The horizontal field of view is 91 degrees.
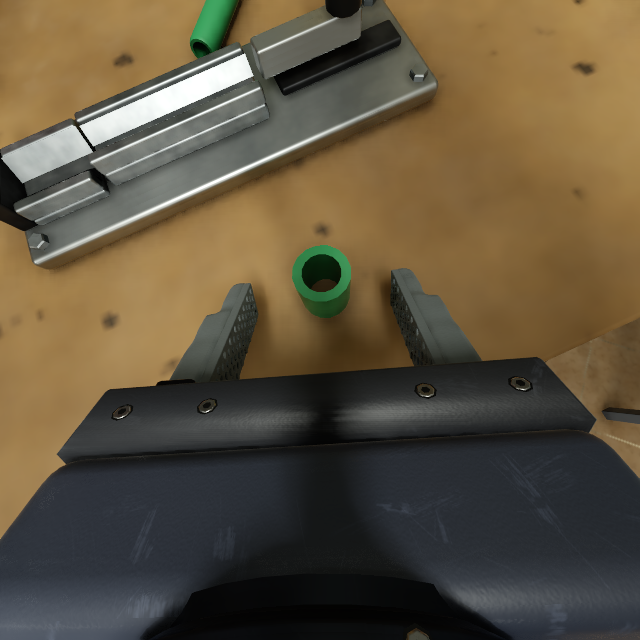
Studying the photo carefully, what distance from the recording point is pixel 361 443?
61mm

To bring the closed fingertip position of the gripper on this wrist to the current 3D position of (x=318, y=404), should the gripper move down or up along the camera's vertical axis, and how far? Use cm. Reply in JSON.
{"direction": "down", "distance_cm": 3.3}

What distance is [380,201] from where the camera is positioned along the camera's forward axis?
210 mm

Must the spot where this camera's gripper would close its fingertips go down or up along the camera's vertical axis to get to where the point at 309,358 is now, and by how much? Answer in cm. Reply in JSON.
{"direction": "down", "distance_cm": 3.8}

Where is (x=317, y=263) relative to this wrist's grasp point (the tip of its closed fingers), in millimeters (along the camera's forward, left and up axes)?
(11, 2, 17)

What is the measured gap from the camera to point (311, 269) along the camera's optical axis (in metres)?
0.178

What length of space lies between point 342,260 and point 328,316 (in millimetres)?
43

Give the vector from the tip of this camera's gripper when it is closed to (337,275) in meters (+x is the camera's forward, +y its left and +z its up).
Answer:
(0.021, -0.009, 0.012)

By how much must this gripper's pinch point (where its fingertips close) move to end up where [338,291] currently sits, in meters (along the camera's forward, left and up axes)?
(-0.005, -0.008, 0.000)

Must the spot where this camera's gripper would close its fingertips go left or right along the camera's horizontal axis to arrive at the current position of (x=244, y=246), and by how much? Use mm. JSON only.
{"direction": "left", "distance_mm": 52}

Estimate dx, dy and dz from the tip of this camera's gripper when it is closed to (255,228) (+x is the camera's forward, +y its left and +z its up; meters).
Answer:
(0.050, 0.045, 0.048)

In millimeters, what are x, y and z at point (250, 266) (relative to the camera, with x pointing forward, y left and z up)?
(208, 46, 36)

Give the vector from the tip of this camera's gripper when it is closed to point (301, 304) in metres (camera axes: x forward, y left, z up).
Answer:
(0.037, 0.013, -0.004)

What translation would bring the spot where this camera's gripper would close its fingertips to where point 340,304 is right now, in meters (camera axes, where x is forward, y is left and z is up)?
(0.014, -0.011, -0.005)

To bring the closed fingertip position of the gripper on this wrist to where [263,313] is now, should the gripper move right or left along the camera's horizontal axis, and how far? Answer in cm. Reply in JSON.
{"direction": "left", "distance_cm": 3.7}

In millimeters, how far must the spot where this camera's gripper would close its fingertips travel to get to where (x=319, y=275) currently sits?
33

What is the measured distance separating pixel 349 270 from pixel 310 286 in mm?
43

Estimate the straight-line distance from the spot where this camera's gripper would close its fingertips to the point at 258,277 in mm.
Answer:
61

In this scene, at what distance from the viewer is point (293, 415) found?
68 millimetres

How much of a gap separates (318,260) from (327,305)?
2.6 centimetres
